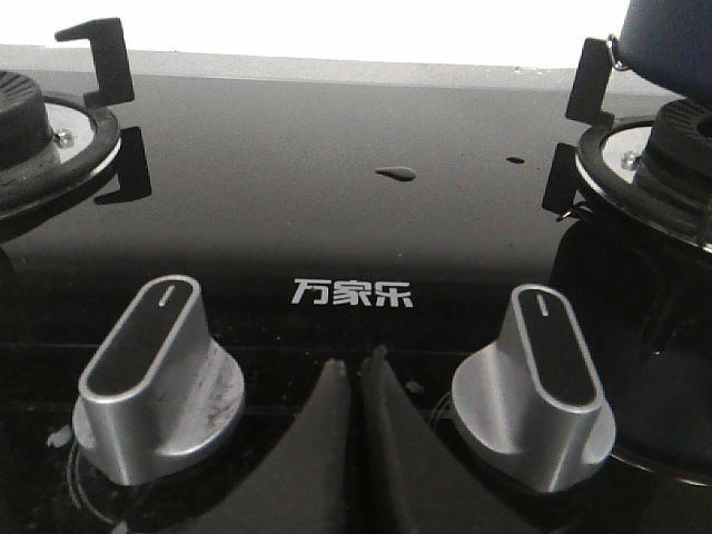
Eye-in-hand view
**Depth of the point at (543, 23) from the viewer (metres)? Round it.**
About 0.51 metres.

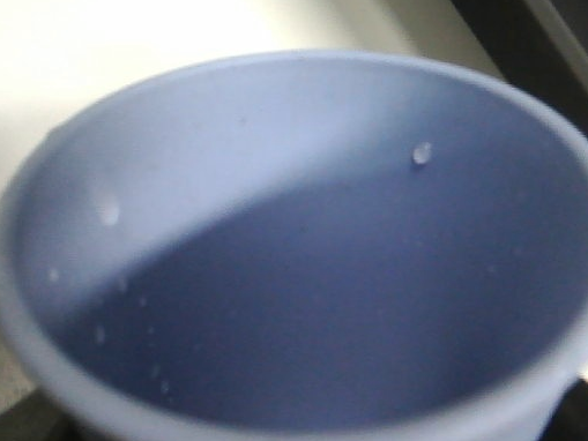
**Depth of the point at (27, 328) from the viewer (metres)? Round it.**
About 0.06 metres.

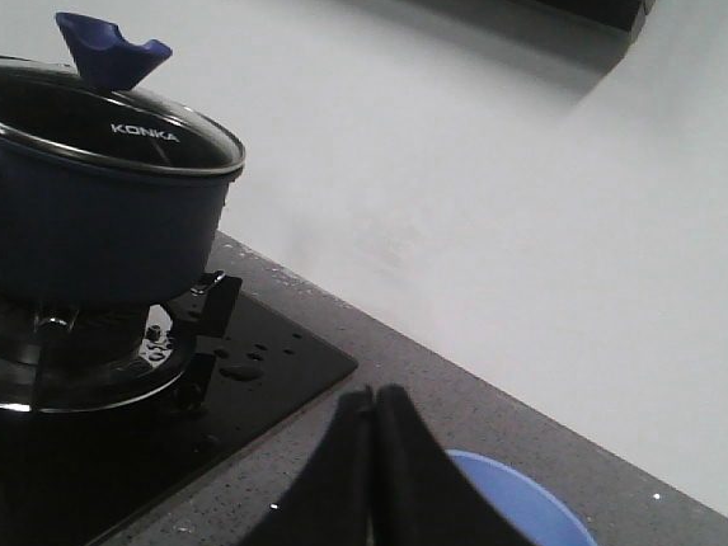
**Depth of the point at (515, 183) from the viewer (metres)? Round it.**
About 0.52 metres.

